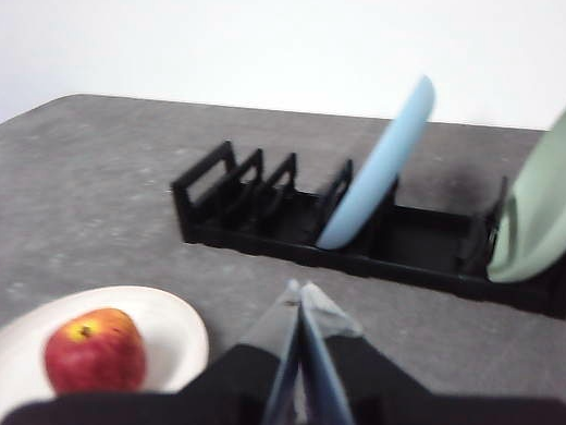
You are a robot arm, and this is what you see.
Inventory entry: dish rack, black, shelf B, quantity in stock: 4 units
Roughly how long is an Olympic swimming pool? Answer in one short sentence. An Olympic swimming pool is 50 metres long.
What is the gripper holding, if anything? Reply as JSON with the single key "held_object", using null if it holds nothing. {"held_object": null}
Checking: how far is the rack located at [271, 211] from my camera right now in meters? 0.573 meters.
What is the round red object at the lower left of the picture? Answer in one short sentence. It is an apple.
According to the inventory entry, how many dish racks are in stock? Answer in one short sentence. There are 4 units in stock.
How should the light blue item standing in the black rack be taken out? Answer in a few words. Grip the rim and lift gently upward.
